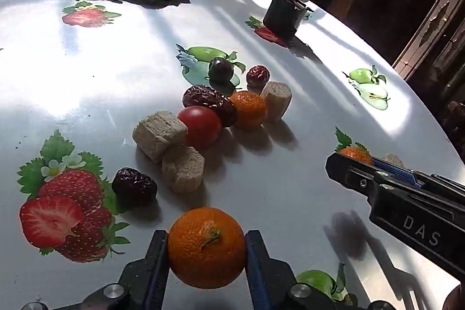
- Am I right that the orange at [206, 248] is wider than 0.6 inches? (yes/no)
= Yes.
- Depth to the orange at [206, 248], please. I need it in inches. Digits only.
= 4.0
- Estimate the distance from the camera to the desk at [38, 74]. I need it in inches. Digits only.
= 8.0
